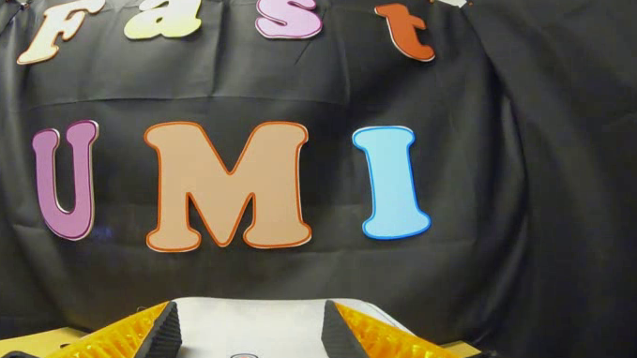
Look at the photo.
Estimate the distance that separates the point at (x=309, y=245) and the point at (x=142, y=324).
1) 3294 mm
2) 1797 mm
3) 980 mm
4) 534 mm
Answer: 4)
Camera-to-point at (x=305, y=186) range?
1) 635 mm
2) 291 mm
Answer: 1)
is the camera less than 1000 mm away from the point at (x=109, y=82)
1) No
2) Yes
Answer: 2)
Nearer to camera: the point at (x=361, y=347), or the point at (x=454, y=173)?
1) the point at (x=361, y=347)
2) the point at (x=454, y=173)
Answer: 1)
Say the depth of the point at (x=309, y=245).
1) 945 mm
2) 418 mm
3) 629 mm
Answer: 3)
